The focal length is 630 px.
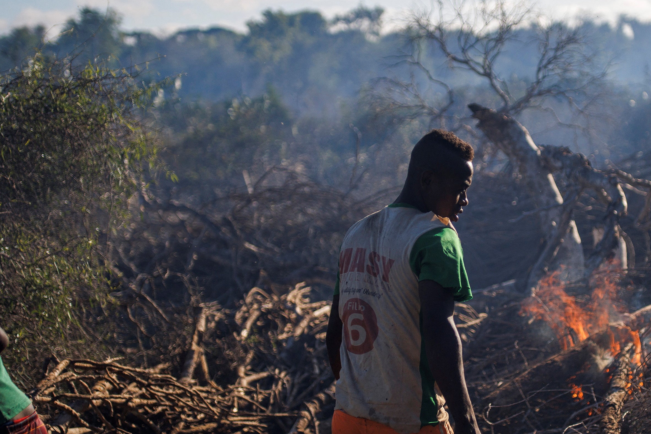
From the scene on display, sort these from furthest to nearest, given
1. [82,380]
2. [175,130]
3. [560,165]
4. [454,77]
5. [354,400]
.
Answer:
[454,77] → [175,130] → [560,165] → [82,380] → [354,400]

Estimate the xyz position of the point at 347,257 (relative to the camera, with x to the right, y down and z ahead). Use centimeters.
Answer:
(9, 15, 231)

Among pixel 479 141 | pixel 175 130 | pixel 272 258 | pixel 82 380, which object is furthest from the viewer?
pixel 175 130

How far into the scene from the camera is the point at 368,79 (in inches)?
1572

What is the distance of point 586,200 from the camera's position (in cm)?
878

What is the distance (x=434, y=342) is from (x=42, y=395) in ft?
8.92

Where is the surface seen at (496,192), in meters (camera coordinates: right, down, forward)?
(2.99, -0.44, 10.76)

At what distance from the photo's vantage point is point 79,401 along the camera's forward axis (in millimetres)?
4160

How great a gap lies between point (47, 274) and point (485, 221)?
666 centimetres

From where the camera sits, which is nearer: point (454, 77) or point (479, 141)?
point (479, 141)

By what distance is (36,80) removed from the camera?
6265 mm

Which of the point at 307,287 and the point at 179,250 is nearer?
the point at 307,287

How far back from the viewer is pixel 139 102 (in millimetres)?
6769

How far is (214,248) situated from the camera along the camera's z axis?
9855 mm

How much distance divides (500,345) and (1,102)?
184 inches

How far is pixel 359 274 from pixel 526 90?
21896 millimetres

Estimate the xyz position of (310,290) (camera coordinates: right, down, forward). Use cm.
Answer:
(-15, 93, 816)

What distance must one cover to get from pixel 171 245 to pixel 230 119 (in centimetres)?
1025

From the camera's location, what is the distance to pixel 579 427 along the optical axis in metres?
3.66

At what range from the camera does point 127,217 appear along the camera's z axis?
23.5ft

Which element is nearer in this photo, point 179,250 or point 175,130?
point 179,250

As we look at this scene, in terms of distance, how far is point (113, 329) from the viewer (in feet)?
20.4

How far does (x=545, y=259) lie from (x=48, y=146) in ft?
17.0
